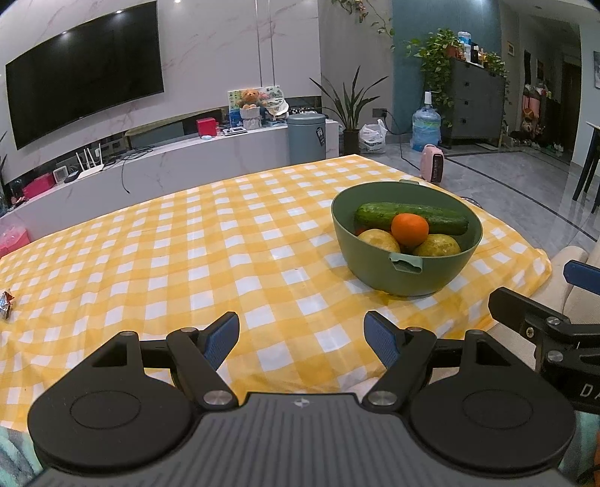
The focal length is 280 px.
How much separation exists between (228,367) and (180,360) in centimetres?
19.8

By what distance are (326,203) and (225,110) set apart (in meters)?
1.707

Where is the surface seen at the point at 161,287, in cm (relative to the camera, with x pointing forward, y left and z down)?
(35.3, 19.6, 5.2)

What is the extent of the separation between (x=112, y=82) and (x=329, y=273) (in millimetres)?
1921

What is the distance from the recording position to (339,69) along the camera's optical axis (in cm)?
194.9

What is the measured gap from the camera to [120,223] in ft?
1.742

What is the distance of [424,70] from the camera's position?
2.177 meters

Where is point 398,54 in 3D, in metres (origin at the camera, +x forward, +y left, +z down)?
(2.012, -0.899, -1.820)

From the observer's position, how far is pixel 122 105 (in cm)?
143.1

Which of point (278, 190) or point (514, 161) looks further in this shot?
point (514, 161)

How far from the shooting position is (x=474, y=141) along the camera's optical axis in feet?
9.066

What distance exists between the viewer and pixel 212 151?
1.676 m

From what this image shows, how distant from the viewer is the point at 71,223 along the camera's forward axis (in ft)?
4.707

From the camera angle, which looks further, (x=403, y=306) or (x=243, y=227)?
(x=243, y=227)

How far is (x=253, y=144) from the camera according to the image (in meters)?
1.763

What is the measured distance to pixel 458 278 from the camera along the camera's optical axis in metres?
0.333

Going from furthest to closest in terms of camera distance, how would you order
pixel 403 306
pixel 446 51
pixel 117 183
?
pixel 446 51 > pixel 117 183 > pixel 403 306

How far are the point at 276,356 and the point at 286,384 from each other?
0.032m

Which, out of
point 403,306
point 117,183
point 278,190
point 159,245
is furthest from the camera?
point 117,183

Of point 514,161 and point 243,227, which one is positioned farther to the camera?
point 514,161

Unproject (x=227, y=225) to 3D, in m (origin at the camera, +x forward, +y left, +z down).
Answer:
(0.482, 0.132, -0.044)

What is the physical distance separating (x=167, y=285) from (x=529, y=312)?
0.394 m

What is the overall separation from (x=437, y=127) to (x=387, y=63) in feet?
2.462
